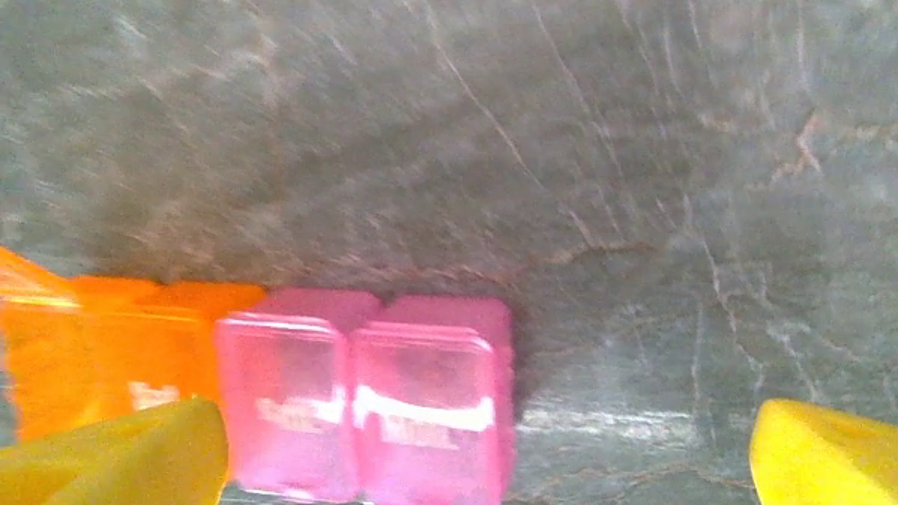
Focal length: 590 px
Q: The distance from the gripper fingertips to the lid seen at (24, 278) is what?
A: About 0.102 m
